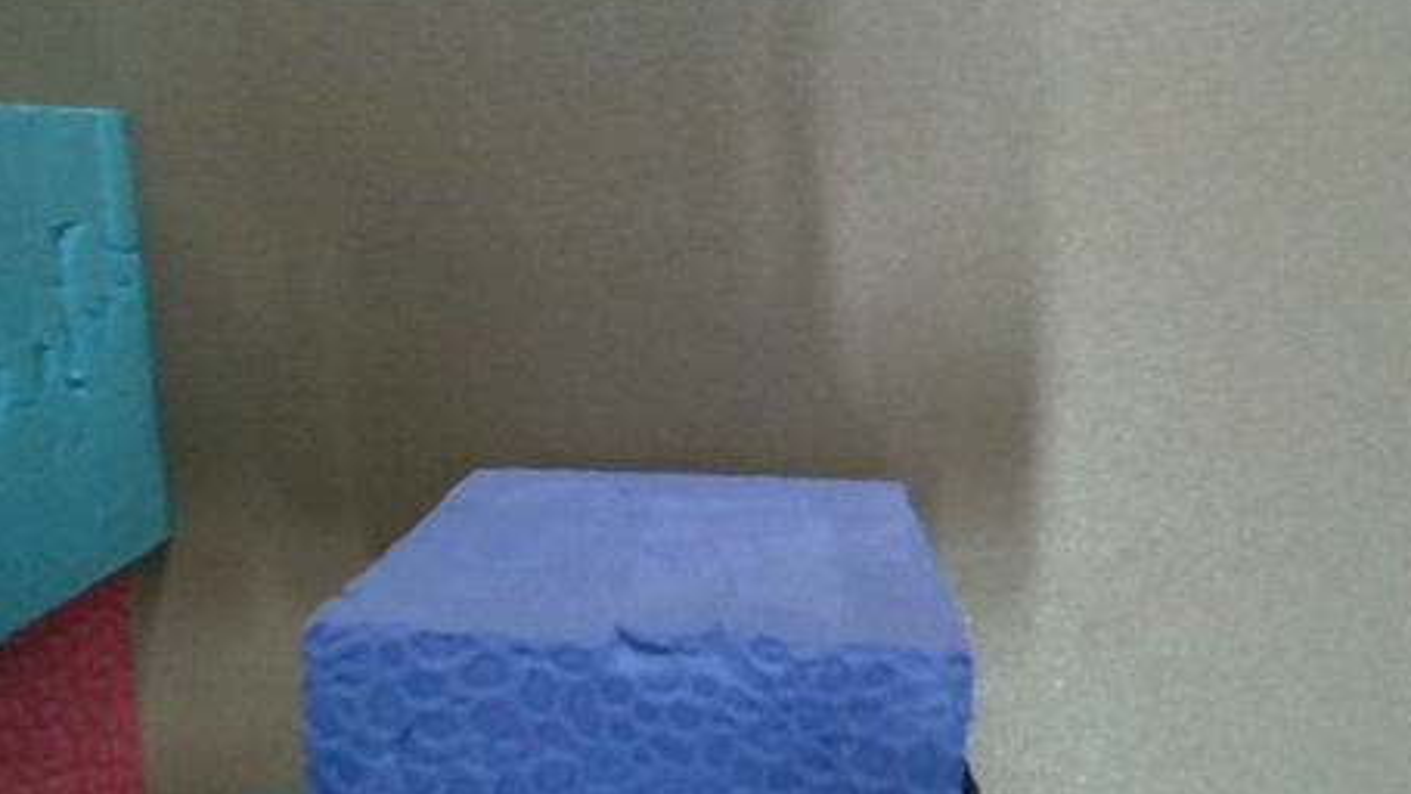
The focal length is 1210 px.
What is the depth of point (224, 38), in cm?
16.2
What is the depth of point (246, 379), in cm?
16.8
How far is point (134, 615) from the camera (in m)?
0.173
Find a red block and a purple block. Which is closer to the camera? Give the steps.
Red block: at (26, 739), depth ≈ 15.1 cm
Purple block: at (637, 721), depth ≈ 10.3 cm
Compare the depths: 10.3 < 15.1
Closer: purple block
